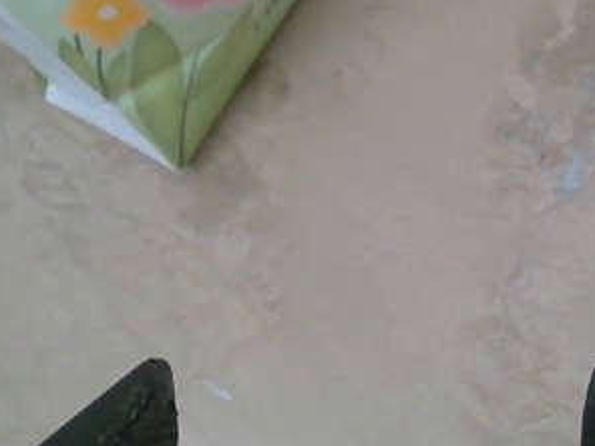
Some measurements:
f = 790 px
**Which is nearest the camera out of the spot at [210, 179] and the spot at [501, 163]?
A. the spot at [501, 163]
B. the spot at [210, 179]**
A. the spot at [501, 163]

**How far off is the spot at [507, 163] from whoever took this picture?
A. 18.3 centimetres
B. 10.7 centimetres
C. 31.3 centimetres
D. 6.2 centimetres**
C. 31.3 centimetres

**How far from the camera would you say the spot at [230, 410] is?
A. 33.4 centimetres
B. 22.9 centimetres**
A. 33.4 centimetres

